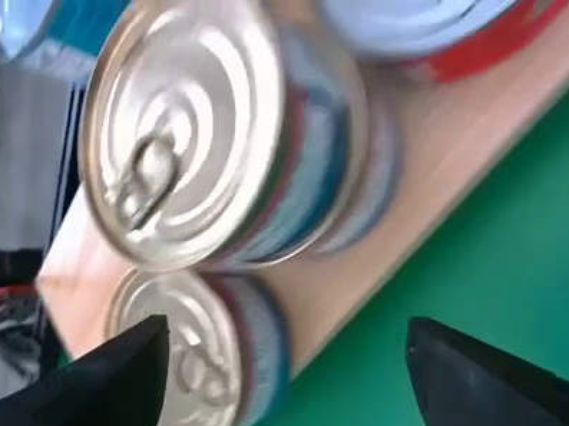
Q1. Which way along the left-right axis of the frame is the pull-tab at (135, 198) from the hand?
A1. left

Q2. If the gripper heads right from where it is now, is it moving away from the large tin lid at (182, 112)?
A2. yes

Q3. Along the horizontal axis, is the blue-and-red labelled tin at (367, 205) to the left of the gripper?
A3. no

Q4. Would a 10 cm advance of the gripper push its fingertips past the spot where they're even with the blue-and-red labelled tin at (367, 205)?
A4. yes

